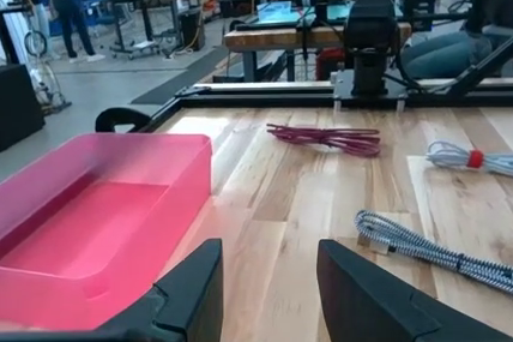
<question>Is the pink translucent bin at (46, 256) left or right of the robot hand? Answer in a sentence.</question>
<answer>From the hand's current position, the pink translucent bin at (46, 256) is to the left.</answer>
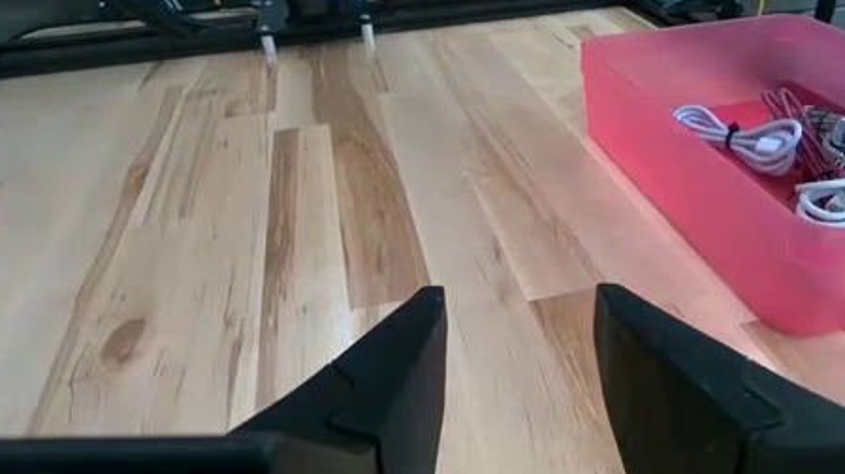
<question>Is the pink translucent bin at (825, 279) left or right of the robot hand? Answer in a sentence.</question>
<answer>From the hand's current position, the pink translucent bin at (825, 279) is to the right.</answer>
